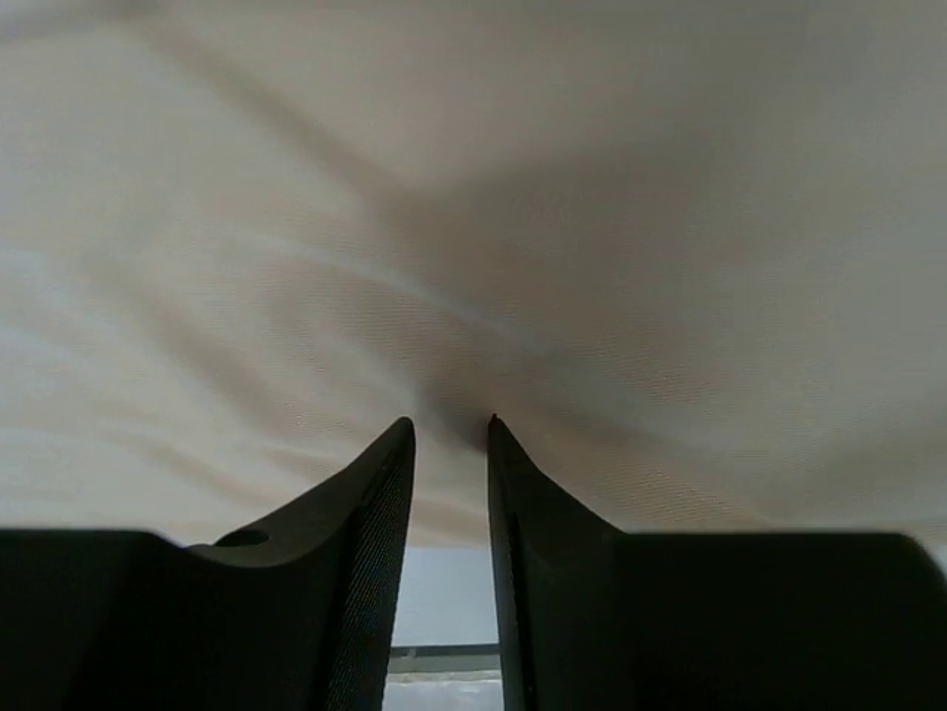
Measured at the fingertips, my distance to the thin fabric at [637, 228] is 6.9 cm.
